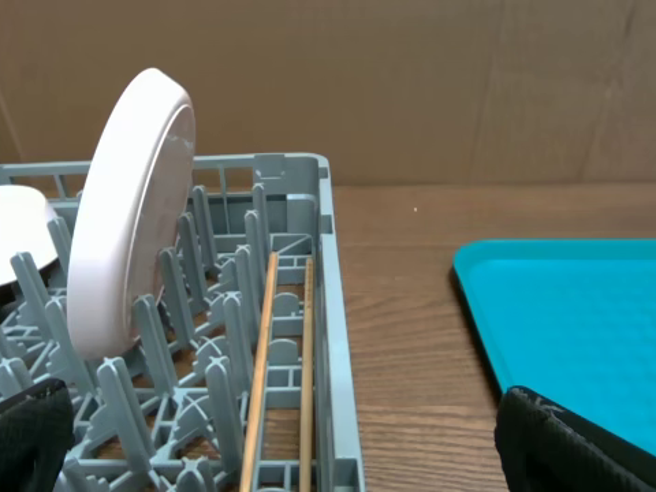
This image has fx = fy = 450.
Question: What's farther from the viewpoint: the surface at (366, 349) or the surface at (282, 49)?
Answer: The surface at (282, 49)

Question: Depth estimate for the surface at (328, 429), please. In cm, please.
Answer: Approximately 18.3 centimeters

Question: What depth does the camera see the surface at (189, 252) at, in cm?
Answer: Approximately 34.8 centimeters

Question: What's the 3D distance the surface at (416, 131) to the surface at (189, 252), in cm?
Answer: Approximately 35.6 centimeters

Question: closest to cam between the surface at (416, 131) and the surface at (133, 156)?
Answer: The surface at (133, 156)

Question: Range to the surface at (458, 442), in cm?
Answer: Approximately 27.7 centimeters

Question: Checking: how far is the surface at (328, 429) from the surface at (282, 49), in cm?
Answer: Approximately 47.0 centimeters

